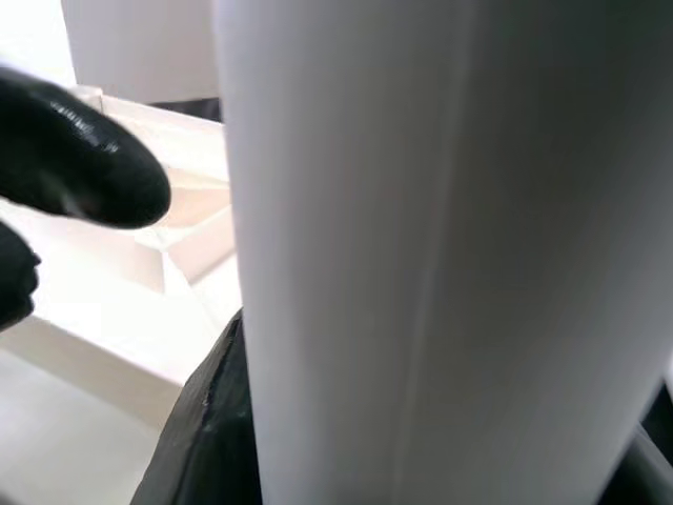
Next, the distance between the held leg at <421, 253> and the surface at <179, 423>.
distance from the held leg at <421, 253> to the surface at <179, 423> is roughly 45 millimeters
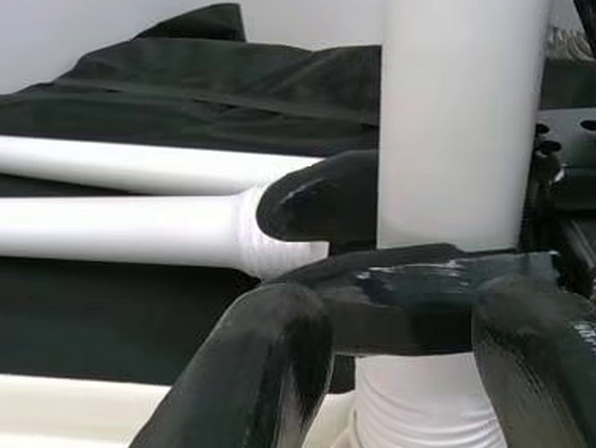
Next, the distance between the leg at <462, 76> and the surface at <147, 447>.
distance from the leg at <462, 76> to the surface at <147, 447> is roughly 113 millimeters
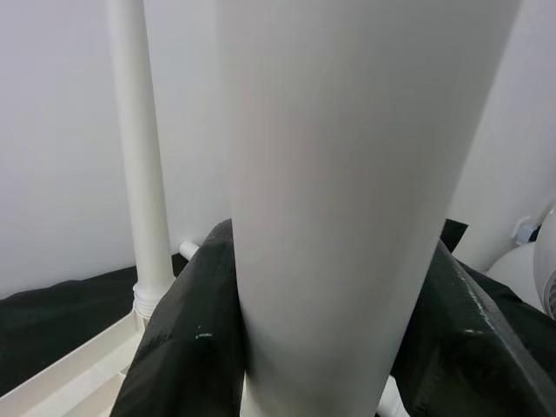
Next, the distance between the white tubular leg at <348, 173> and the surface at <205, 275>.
distance from the white tubular leg at <348, 173> to the surface at <205, 275> is roughly 32 millimeters
